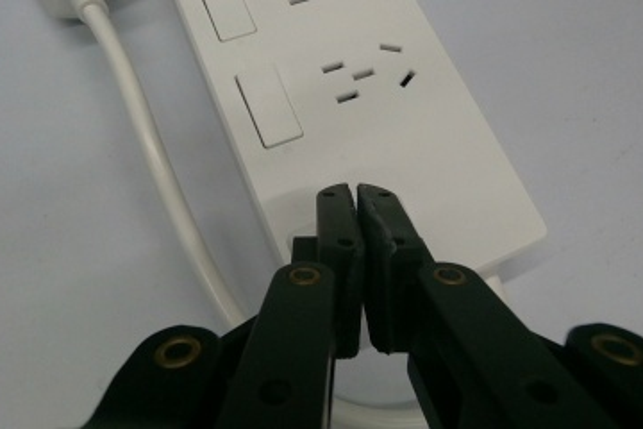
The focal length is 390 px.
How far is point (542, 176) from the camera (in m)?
0.161
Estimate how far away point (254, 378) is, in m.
0.052
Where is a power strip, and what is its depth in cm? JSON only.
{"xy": [377, 117], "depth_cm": 13.3}
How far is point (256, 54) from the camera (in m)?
0.136
